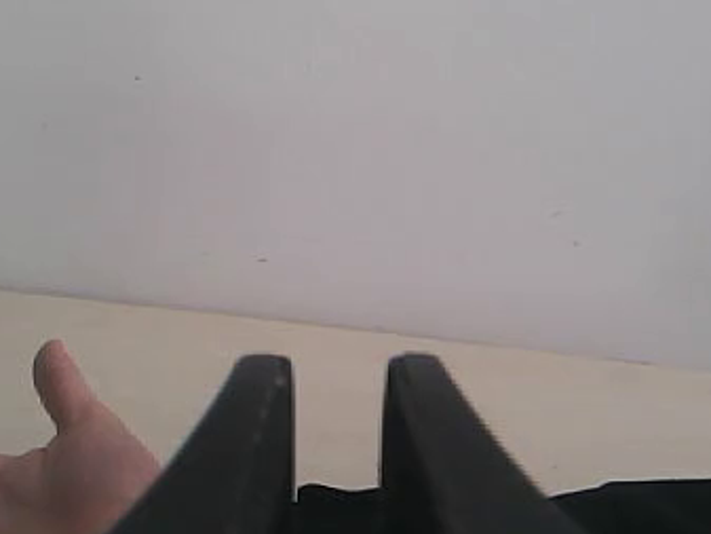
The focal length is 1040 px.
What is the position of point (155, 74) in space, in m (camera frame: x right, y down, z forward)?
(-0.135, -0.128, 0.686)

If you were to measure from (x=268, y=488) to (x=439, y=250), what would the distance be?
0.627 metres

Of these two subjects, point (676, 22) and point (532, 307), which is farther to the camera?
point (532, 307)

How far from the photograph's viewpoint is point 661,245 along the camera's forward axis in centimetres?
69.7

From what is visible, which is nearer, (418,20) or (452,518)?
(452,518)

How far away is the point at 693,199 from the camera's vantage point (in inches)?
26.83

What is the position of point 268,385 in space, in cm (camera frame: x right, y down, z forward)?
(-0.9, 1.2, 10.8)

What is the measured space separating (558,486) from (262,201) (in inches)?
10.63

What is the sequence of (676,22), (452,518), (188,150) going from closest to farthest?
(452,518) → (676,22) → (188,150)

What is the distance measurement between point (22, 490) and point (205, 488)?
12.02 inches

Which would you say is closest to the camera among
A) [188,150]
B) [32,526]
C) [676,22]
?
[32,526]

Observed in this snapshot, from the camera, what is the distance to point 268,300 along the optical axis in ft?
2.441

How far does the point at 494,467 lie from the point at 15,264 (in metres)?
0.709

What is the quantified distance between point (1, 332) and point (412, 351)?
0.273m

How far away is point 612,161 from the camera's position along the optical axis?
0.677 m

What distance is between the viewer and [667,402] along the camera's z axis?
68.3cm

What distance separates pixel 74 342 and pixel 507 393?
0.281 m

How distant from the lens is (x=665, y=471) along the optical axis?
1.999 feet

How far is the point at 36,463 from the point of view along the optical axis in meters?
0.375

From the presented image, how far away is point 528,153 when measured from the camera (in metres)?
0.680

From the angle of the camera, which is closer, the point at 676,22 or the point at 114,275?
the point at 676,22

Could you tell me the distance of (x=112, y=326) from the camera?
0.715 m

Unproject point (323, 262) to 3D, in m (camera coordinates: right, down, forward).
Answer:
(-0.022, -0.003, 0.728)
